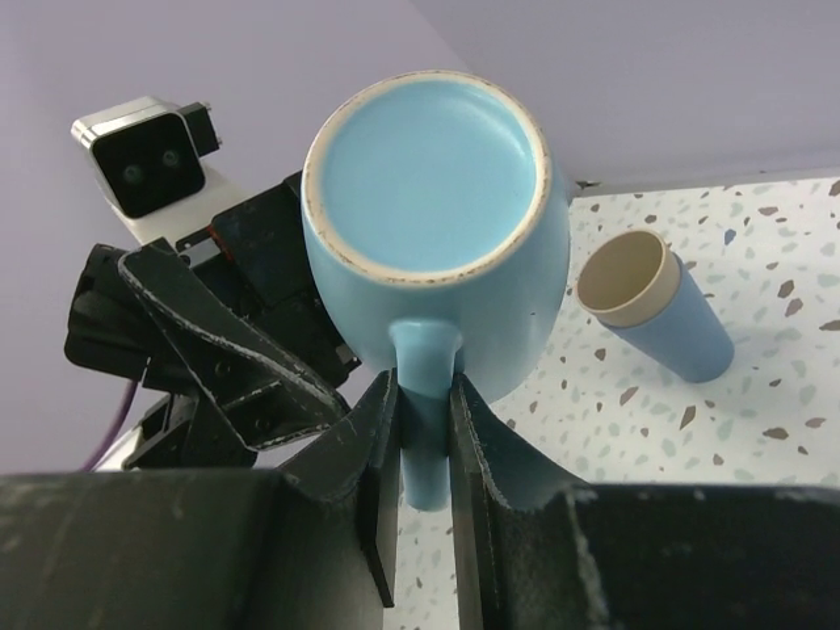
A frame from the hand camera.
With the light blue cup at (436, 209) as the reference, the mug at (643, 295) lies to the right in the picture.
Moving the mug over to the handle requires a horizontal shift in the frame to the left.
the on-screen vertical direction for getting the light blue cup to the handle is down
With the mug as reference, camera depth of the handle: closer.
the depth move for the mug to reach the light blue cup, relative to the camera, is closer
